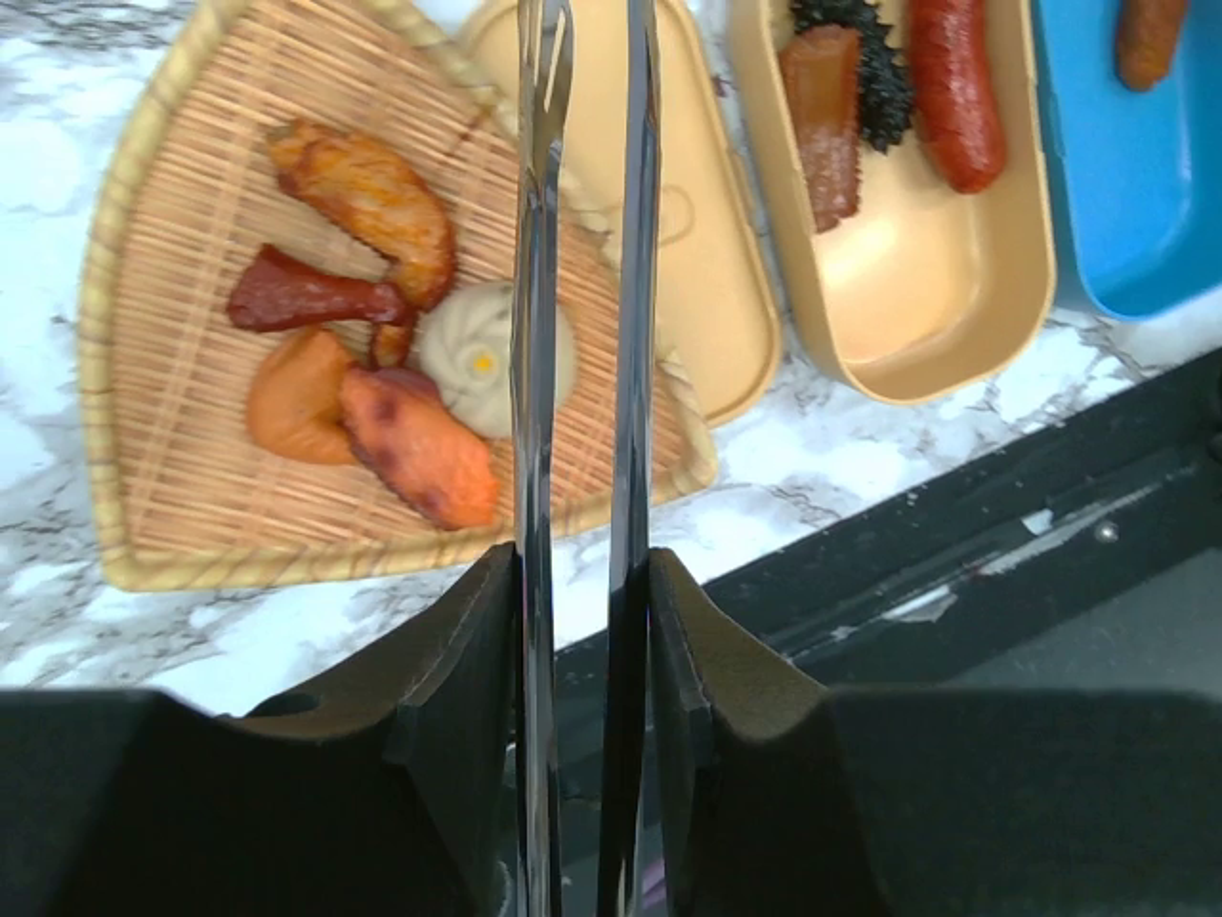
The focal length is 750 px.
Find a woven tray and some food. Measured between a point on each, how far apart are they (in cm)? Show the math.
Woven tray: at (197, 511), depth ≈ 28.3 cm
Food: at (948, 58), depth ≈ 28.7 cm
Difference across the image ≈ 33.7 cm
Depth difference = 28.7 − 28.3 = 0.4 cm
Distance = √(difference across the image² + depth difference²) = √(33.7² + 0.4²) = 33.7 cm
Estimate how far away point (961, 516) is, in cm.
39.2
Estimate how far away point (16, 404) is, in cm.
28.2
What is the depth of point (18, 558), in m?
0.300
